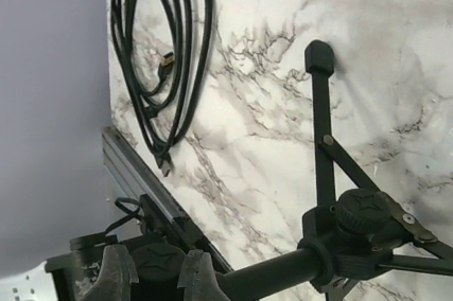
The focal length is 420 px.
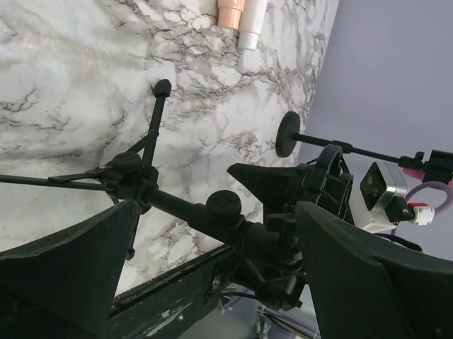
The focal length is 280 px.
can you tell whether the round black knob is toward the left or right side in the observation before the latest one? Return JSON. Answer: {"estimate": "right"}
